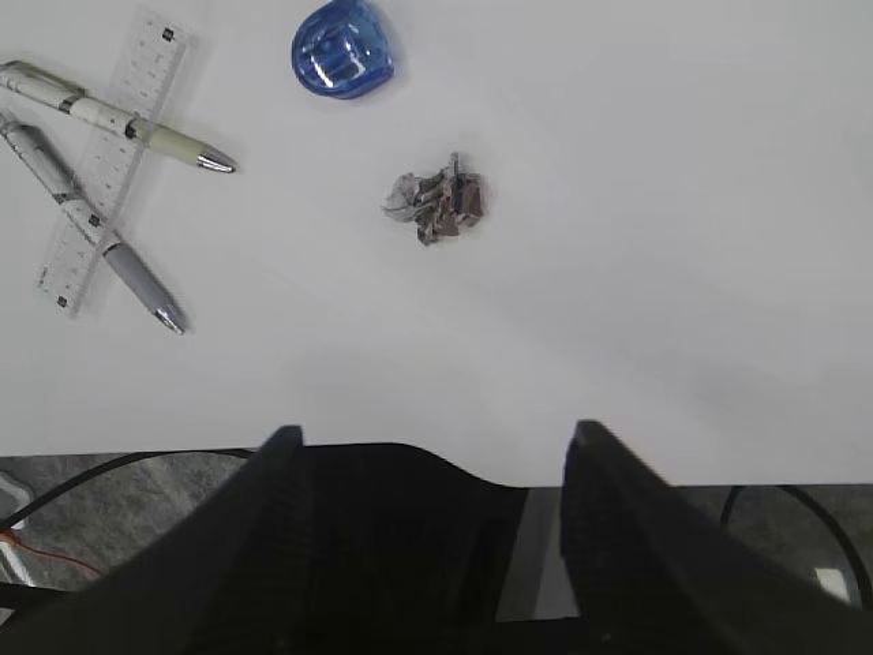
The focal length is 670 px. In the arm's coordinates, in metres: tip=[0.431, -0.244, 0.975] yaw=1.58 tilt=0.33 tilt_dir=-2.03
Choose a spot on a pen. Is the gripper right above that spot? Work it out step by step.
Pen: pixel (22, 78)
Where the gripper would land: (549, 245)
Gap right in the picture ≈ -0.264 m
Gap up in the picture ≈ 0.071 m
Picture right, in the arm's axes = (cos(yaw), sin(yaw)) = (cos(1.58), sin(1.58)) = (-0.009, 1.000)
Picture up, in the arm's axes = (-sin(yaw), cos(yaw)) = (-1.000, -0.009)
Move = gap right × picture right + gap up × picture up = -0.264 × (-0.009, 1.000) + 0.071 × (-1.000, -0.009) = (-0.069, -0.265) m
New position = tip + move = (0.431, -0.244) + (-0.069, -0.265) = (0.362, -0.509) m
Distance to move = √((-0.069)² + (-0.265)²) = 0.274 m
Lined up (within 0.02 m)? 0.274 ≥ 0.02, so no
